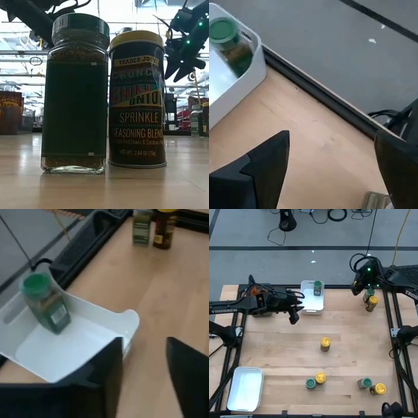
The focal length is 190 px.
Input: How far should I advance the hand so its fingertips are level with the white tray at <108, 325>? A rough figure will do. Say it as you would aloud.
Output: Twenty-two centimetres
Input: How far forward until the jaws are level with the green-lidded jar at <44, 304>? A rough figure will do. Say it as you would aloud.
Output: Seventeen centimetres
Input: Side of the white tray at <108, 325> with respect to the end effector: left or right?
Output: Left
